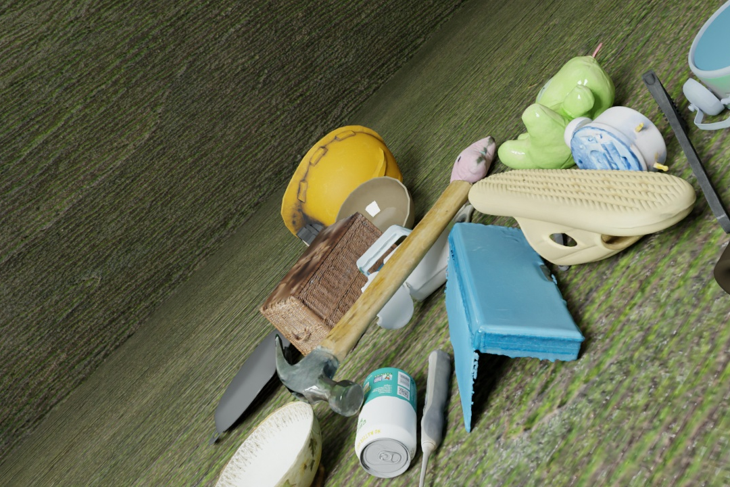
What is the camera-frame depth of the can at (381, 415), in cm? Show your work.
Opposite edges: (386, 367), (385, 478)
Actual size parallel to the image plane ≈ 10.4 cm
Size in the image = √((386 − 385)² + (478 − 367)²) = 111 px
Focal length ≈ 620 px
Depth = focal length × actual size / size in the image = 620 × 10.4 / 111 = 58.1 cm
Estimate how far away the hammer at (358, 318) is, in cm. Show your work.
Opposite edges: (457, 180), (337, 414)
Actual size parallel to the image plane ≈ 28.9 cm
Size in the image = √((457 − 337)² + (414 − 180)²) = 263 px
Depth = focal length × actual size / size in the image = 620 × 28.9 / 263 = 68.1 cm
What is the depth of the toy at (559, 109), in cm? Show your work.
Opposite edges: (601, 44), (515, 169)
Actual size parallel to the image plane ≈ 19.9 cm
Size in the image = √((601 − 515)² + (169 − 44)²) = 152 px
Depth = focal length × actual size / size in the image = 620 × 19.9 / 152 = 81.2 cm
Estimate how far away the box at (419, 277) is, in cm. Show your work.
Opposite edges: (448, 233), (377, 314)
Actual size parallel to the image plane ≈ 13.3 cm
Size in the image = √((448 − 377)² + (314 − 233)²) = 108 px
Depth = focal length × actual size / size in the image = 620 × 13.3 / 108 = 76.4 cm
